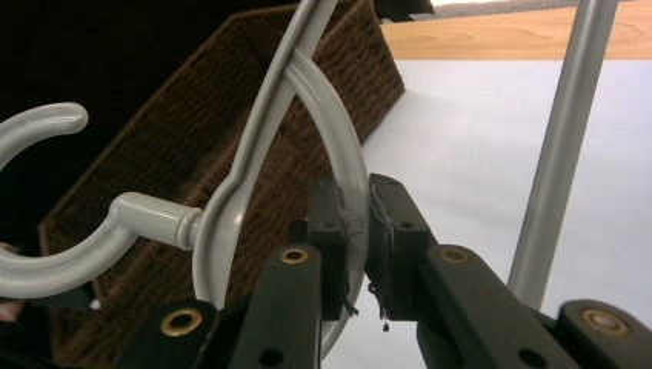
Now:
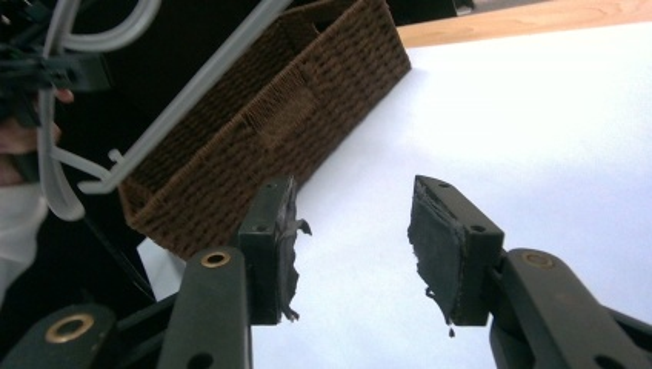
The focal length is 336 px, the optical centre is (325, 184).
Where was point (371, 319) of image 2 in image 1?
out of view
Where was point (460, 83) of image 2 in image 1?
[472, 121]
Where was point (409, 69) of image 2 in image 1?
[403, 92]
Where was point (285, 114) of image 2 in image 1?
[258, 176]
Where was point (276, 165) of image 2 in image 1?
[251, 237]
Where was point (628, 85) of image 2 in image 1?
out of view
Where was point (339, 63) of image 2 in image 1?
hidden
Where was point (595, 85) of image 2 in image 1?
out of view
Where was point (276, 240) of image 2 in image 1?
on the gripper
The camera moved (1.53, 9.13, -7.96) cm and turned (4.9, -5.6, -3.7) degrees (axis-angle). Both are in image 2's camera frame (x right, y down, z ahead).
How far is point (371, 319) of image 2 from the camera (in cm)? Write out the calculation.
Match in image 1: out of view, so can't triangulate
Depth by eye ≈ 25.3 cm
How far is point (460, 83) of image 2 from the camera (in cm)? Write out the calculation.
Match in image 1: (472, 121)
Lens distortion: small
Corrected for the turn = (472, 121) rotated by (-4.9, 5.6, 3.7) degrees = (514, 159)
Disparity in y = 159 − 83 = 76 px
Pixels from centre = 159 − 184 = -25 px
Depth = (focal length × move down − pixels from centre × move ahead) / disparity = (336 × 9.13 − (-25) × (-7.96)) / 76 = (3067.68 − 199) / 76 = 2868.68 / 76 = 37.7 cm
